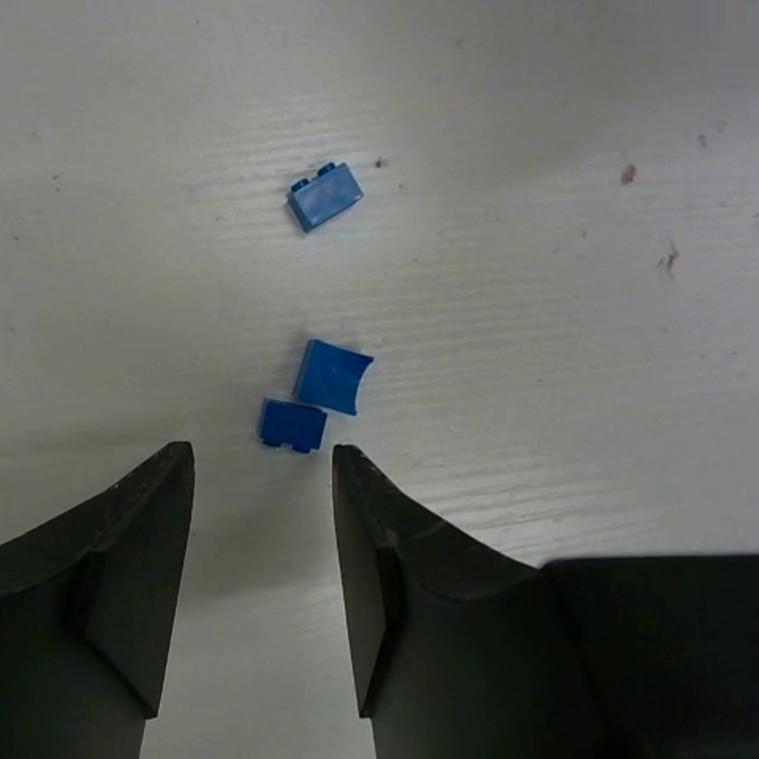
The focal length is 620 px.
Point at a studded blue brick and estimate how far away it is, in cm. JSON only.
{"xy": [317, 198], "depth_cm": 15.3}
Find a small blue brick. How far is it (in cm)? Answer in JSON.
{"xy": [296, 426], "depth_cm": 15.8}
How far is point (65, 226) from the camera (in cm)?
15.2
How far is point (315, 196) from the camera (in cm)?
15.3
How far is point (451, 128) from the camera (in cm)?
16.2
